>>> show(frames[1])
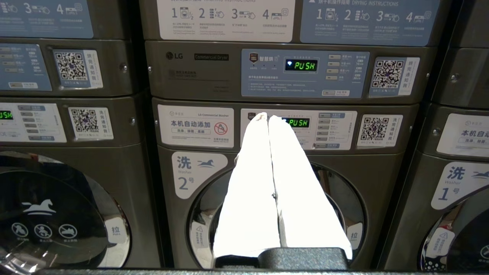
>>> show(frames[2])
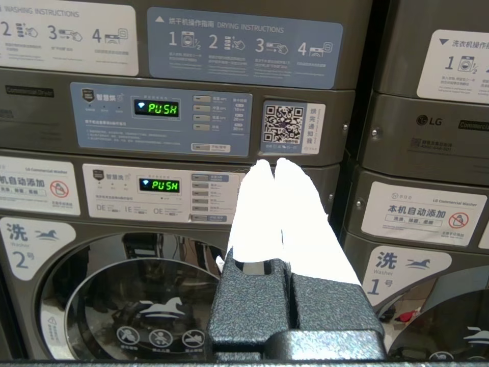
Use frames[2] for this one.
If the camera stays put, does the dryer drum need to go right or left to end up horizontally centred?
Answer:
right
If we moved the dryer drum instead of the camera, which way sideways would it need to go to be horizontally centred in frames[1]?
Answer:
right
